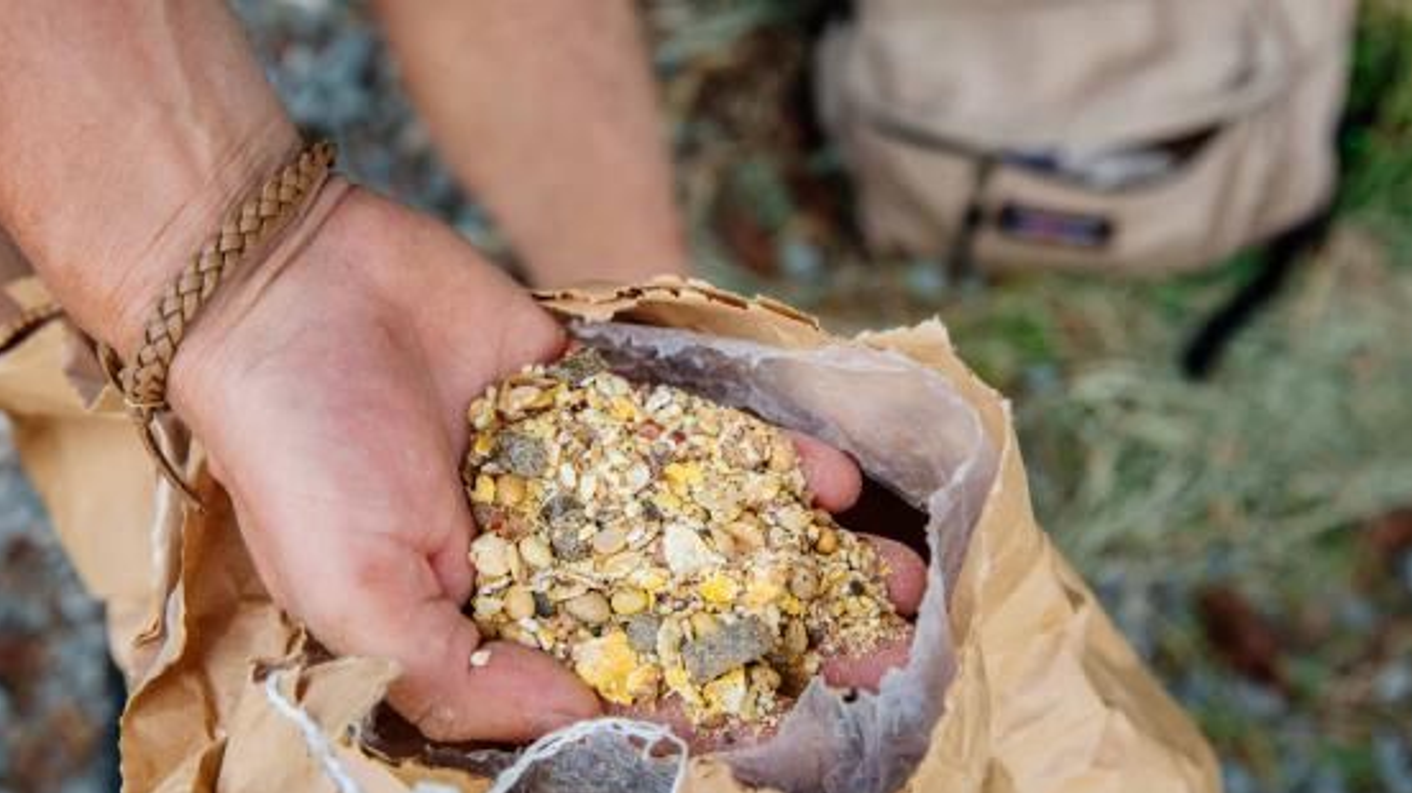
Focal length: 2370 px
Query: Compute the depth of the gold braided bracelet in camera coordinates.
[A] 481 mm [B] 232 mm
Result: A
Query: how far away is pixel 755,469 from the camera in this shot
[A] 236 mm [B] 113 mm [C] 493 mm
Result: C
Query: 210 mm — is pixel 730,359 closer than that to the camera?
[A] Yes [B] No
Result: B
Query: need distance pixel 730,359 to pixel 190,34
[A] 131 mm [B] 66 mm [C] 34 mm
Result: A
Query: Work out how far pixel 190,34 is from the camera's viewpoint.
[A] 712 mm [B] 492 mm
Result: B
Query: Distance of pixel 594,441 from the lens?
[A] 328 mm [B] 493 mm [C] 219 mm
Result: B
